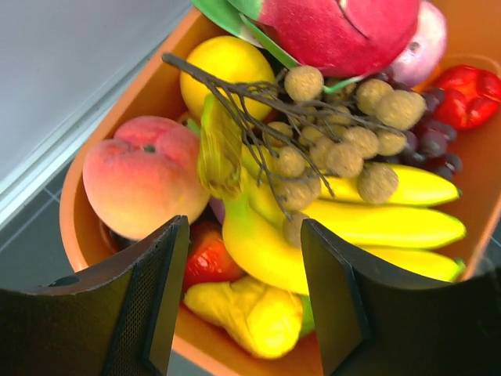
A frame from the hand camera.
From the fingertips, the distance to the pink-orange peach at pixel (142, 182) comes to 3 inches.
